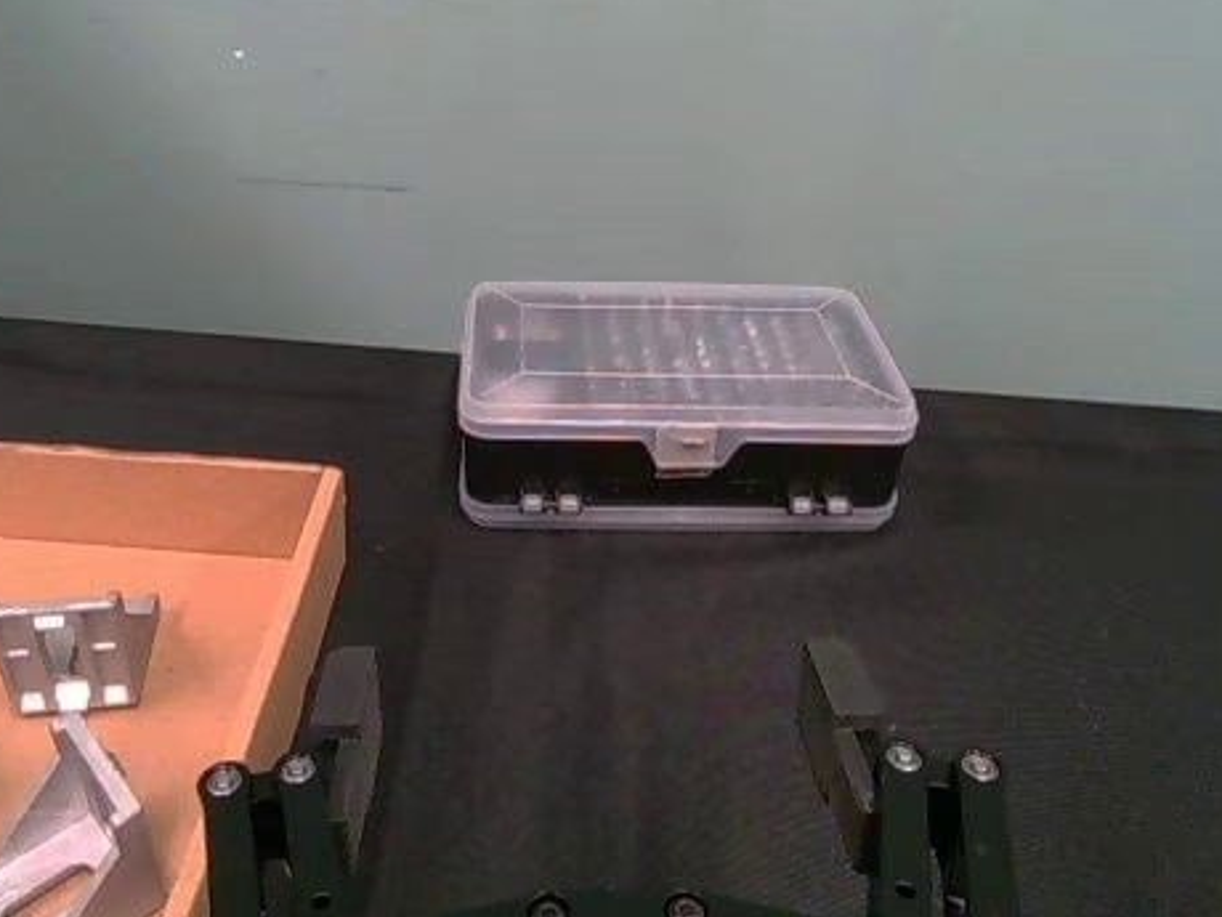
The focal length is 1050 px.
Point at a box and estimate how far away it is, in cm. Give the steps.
Location: (622, 405)
Edge pixels: (458, 405), (915, 405)
Size in the image = 915 - 458 = 457 px
True size ~ 15.5 cm
Distance = focal length * true size / size in the image = 1050 * 15.5 / 457 = 35.6 cm
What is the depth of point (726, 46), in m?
0.643
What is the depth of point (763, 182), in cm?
68.9
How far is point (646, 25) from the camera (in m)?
0.643
